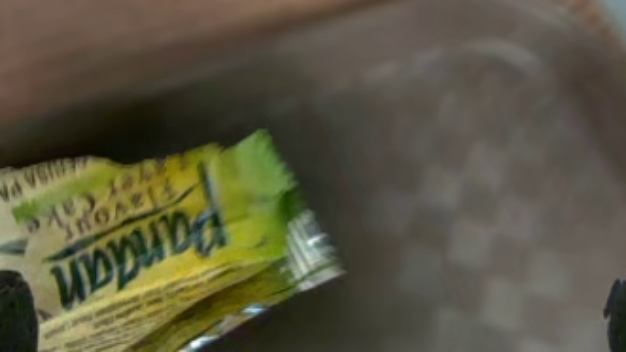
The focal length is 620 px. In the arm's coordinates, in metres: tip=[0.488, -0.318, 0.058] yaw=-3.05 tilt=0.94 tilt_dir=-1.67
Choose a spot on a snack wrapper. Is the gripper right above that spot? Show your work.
Snack wrapper: pixel (156, 246)
Where the gripper would land: (252, 338)
Offset right in the picture ≈ -0.026 m
Offset up in the picture ≈ 0.017 m
Picture right, in the arm's axes = (cos(yaw), sin(yaw)) = (cos(-3.05), sin(-3.05)) = (-0.996, -0.091)
Picture up, in the arm's axes = (-sin(yaw), cos(yaw)) = (0.091, -0.996)
Move = offset right × picture right + offset up × picture up = -0.026 × (-0.996, -0.091) + 0.017 × (0.091, -0.996) = (0.027, -0.015) m
New position = tip + move = (0.488, -0.318) + (0.027, -0.015) = (0.515, -0.333) m
Length of the move = √(0.027² + (-0.015)²) = 0.031 m
Lined up (within 0.02 m)? 0.031 ≥ 0.02, so no
